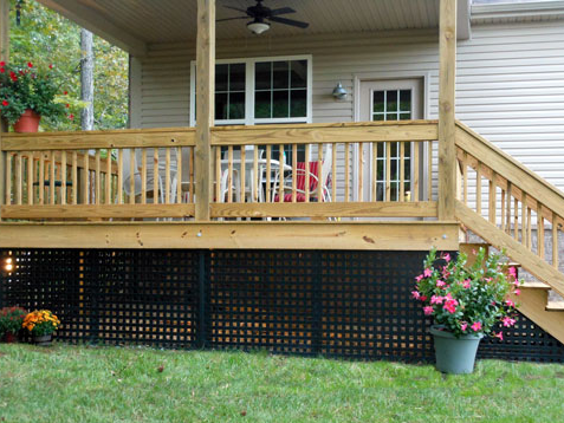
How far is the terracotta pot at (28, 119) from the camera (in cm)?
519.9
